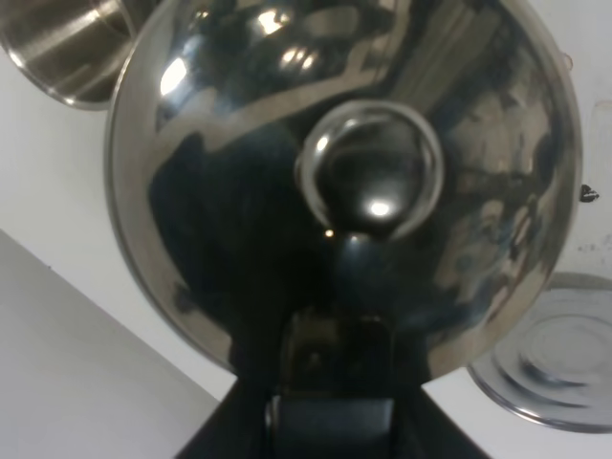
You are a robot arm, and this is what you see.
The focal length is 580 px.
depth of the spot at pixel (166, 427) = 41 centimetres
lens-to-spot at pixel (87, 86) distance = 21 centimetres
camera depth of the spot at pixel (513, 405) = 29 centimetres
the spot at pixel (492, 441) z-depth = 33 centimetres
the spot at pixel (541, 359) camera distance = 27 centimetres
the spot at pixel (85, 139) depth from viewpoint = 28 centimetres
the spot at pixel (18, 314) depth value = 40 centimetres
